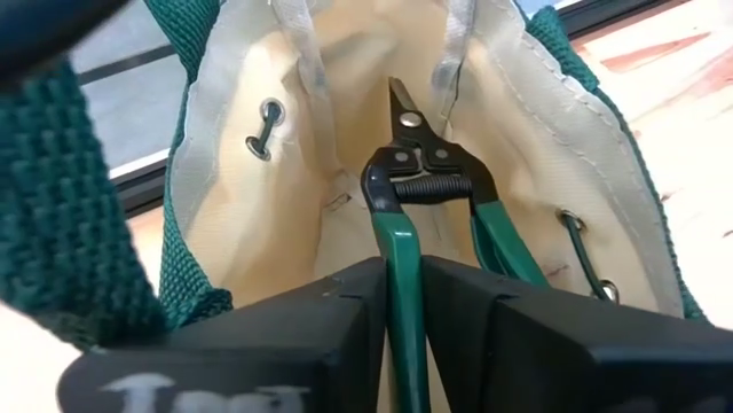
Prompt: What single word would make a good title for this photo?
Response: Pruners

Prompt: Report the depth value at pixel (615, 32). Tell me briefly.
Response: The camera is 31.6 cm from pixel (615, 32).

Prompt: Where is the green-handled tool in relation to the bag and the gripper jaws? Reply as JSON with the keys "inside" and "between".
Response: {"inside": "fabric bag", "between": "black gripper jaws"}

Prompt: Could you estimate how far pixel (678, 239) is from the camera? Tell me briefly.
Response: I'd say 22.9 cm.

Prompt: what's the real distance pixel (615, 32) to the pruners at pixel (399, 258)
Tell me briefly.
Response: approx 34.0 cm

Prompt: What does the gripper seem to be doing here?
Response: It seems to be putting a hand tool into a fabric bag or taking it out.

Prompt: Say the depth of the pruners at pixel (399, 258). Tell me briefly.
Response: Depth: 10.0 cm.

